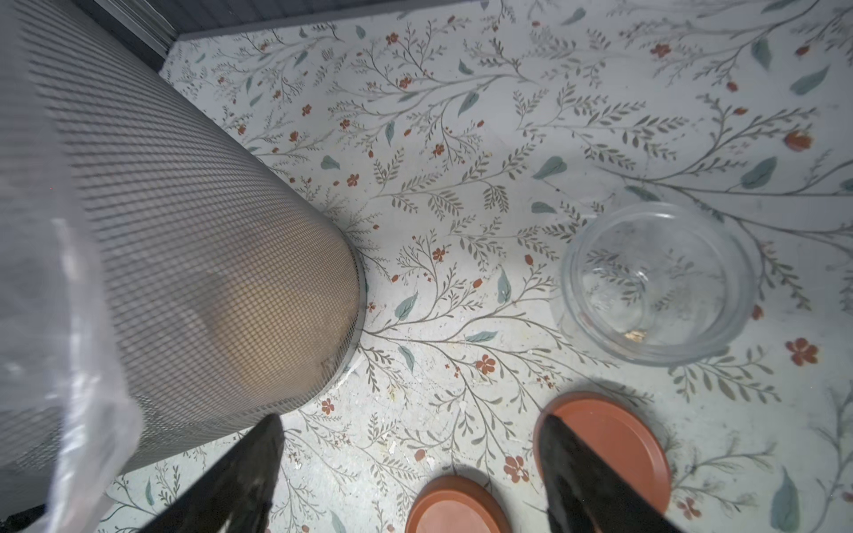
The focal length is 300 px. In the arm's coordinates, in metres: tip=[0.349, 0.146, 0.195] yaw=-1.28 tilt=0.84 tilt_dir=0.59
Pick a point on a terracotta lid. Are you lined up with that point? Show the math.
Terracotta lid: at (454, 506)
Where the gripper would land if lowered straight down: (479, 394)
Offset right in the picture ≈ -0.022 m
Offset up in the picture ≈ -0.075 m
Picture right, in the arm's axes = (cos(yaw), sin(yaw)) = (cos(-1.28), sin(-1.28)) = (0.287, -0.958)
Picture up, in the arm's axes = (-sin(yaw), cos(yaw)) = (0.958, 0.287)
Move = offset right × picture right + offset up × picture up = -0.022 × (0.287, -0.958) + (-0.075) × (0.958, 0.287) = (-0.078, 0.000) m
Target = tip + move = (0.349, 0.146) + (-0.078, 0.000) = (0.271, 0.146) m
Distance to move = √((-0.078)² + 0.000²) = 0.078 m
Lined up (within 0.02 m)? 0.078 ≥ 0.02, so no
